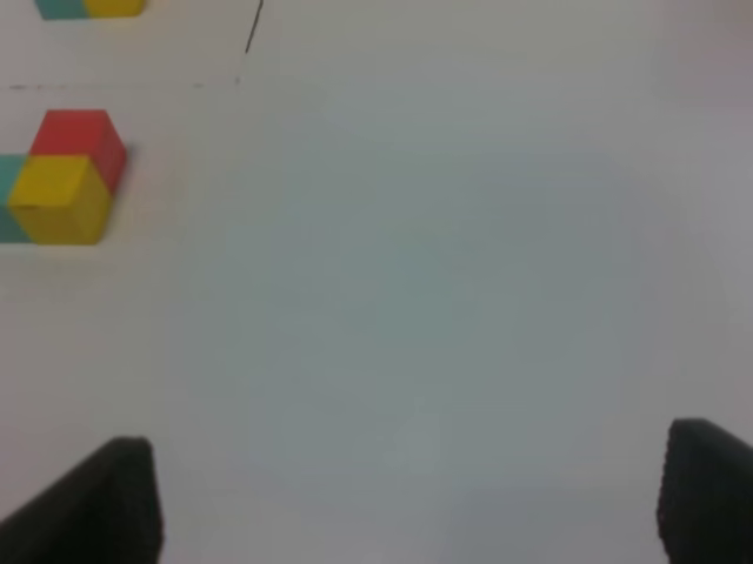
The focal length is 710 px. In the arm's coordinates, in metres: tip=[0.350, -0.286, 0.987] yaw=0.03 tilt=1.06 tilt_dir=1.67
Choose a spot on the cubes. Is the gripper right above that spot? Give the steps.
Cubes: pixel (65, 188)
Where the gripper would land: below the picture
Error right in the picture ~ -0.200 m
Error up in the picture ~ 0.261 m
Picture right, in the arm's axes = (cos(yaw), sin(yaw)) = (cos(0.03), sin(0.03)) = (1.000, 0.030)
Picture up, in the arm's axes = (-sin(yaw), cos(yaw)) = (-0.030, 1.000)
Move = error right * picture right + error up * picture up = -0.200 * (1.000, 0.030) + 0.261 * (-0.030, 1.000) = (-0.208, 0.255) m
New position = tip + move = (0.350, -0.286) + (-0.208, 0.255) = (0.142, -0.031) m
Distance to move = sqrt((-0.208)**2 + 0.255**2) = 0.329 m
Lined up (within 0.02 m)? 0.329 >= 0.02, so no
